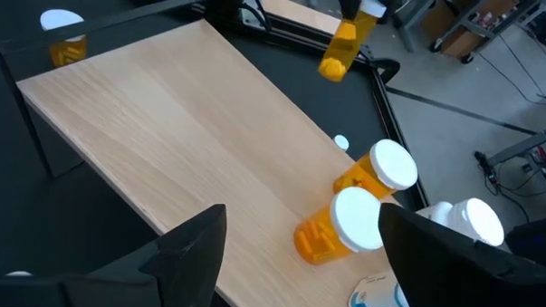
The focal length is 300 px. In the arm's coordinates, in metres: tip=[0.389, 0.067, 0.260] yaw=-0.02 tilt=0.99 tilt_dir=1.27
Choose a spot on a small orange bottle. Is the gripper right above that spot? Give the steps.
Small orange bottle: at (338, 234)
Going straight down, the gripper lands at: (220, 279)
Error right in the image ≈ 0.062 m
Error up in the image ≈ 0.022 m
Image right, in the arm's axes = (cos(yaw), sin(yaw)) = (cos(-0.02), sin(-0.02)) = (1.000, -0.020)
Image up, in the arm's axes = (-sin(yaw), cos(yaw)) = (0.020, 1.000)
Move = error right · image right + error up · image up = 0.062 · (1.000, -0.020) + 0.022 · (0.020, 1.000) = (0.062, 0.021) m
Target = tip + move = (0.389, 0.067) + (0.062, 0.021) = (0.451, 0.088) m
Length of the move = √(0.062² + 0.021²) = 0.065 m
Lined up (within 0.02 m)? 0.065 ≥ 0.02, so no
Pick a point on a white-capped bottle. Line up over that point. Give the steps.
White-capped bottle: at (468, 216)
Going straight down, the gripper lands at: (220, 279)
Error right in the image ≈ 0.169 m
Error up in the image ≈ 0.044 m
Image right, in the arm's axes = (cos(yaw), sin(yaw)) = (cos(-0.02), sin(-0.02)) = (1.000, -0.020)
Image up, in the arm's axes = (-sin(yaw), cos(yaw)) = (0.020, 1.000)
Move = error right · image right + error up · image up = 0.169 · (1.000, -0.020) + 0.044 · (0.020, 1.000) = (0.170, 0.041) m
Target = tip + move = (0.389, 0.067) + (0.170, 0.041) = (0.559, 0.108) m
Length of the move = √(0.170² + 0.041²) = 0.175 m
Lined up already (within 0.02 m)? 0.175 ≥ 0.02, so no
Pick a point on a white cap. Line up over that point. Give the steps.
White cap: at (356, 206)
Going straight down, the gripper lands at: (220, 279)
Error right in the image ≈ 0.075 m
Error up in the image ≈ 0.042 m
Image right, in the arm's axes = (cos(yaw), sin(yaw)) = (cos(-0.02), sin(-0.02)) = (1.000, -0.020)
Image up, in the arm's axes = (-sin(yaw), cos(yaw)) = (0.020, 1.000)
Move = error right · image right + error up · image up = 0.075 · (1.000, -0.020) + 0.042 · (0.020, 1.000) = (0.076, 0.041) m
Target = tip + move = (0.389, 0.067) + (0.076, 0.041) = (0.465, 0.108) m
Length of the move = √(0.076² + 0.041²) = 0.086 m
Lined up already (within 0.02 m)? 0.086 ≥ 0.02, so no
